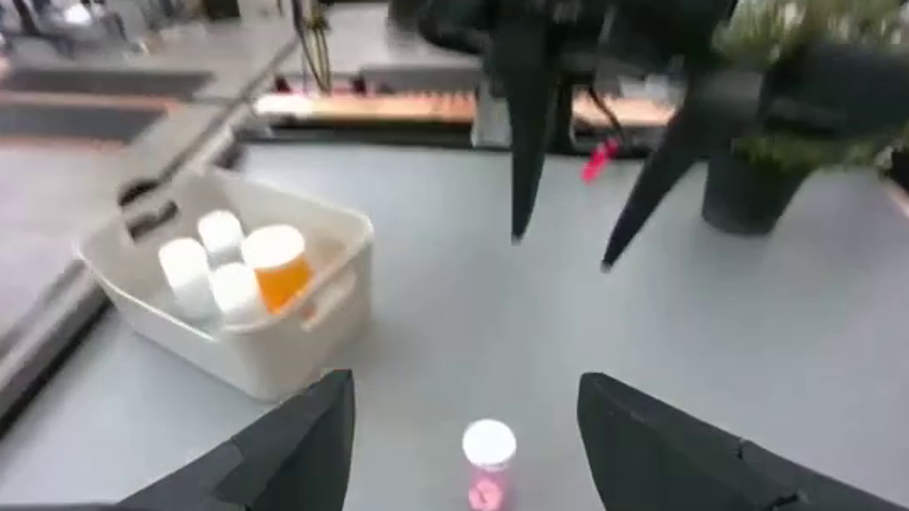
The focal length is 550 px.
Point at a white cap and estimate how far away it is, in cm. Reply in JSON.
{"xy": [488, 435], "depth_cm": 28.8}
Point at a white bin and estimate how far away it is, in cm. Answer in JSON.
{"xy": [267, 358], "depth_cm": 34.9}
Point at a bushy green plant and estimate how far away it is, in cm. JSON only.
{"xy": [783, 17], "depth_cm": 37.3}
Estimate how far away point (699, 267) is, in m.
0.470
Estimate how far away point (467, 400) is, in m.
0.378
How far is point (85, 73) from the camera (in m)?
3.014
